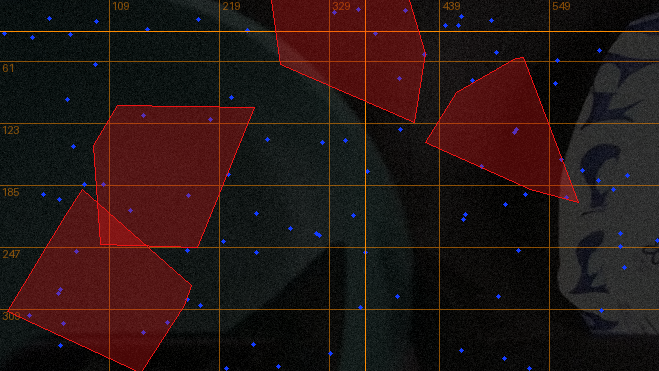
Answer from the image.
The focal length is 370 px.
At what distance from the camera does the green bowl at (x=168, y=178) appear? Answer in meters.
Roughly 0.135 meters
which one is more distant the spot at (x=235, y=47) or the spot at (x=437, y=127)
The spot at (x=437, y=127)
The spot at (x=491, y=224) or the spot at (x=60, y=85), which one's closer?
The spot at (x=60, y=85)
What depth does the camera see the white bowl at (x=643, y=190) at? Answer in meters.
Roughly 0.148 meters
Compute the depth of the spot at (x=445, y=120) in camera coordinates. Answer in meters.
Roughly 0.150 meters
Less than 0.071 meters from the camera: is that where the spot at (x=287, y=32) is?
No
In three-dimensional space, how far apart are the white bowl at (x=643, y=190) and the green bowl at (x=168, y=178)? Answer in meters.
Roughly 0.191 meters
